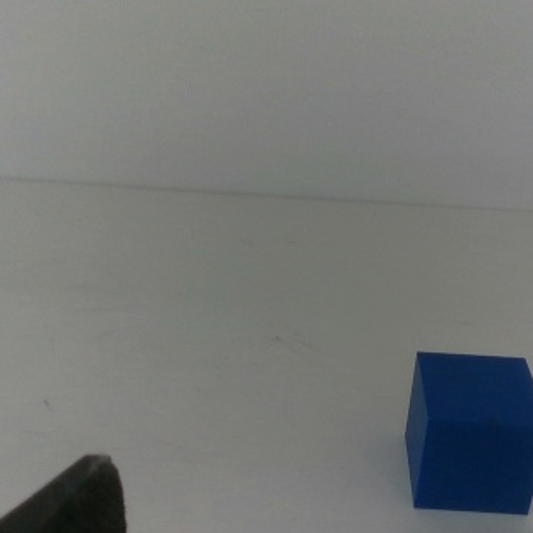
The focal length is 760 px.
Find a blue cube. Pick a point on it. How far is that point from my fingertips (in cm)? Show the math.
Where the fingertips would meet: pixel (361, 505), depth ~ 11.9 cm
Blue cube: pixel (474, 429), depth ~ 31.5 cm
Forward = object depth - fingertip depth = 31.5 - 11.9 = 19.6 cm
Right of the fingertips ~ 5.8 cm
Down from the fingertips ~ 2.1 cm
Total distance = sqrt(forward**2 + right**2 + down**2) = sqrt(19.6**2 + 5.8**2 + 2.1**2) = 20.5 cm
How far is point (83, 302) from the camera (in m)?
0.474
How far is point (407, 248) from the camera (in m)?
0.580
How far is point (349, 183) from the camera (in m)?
0.649
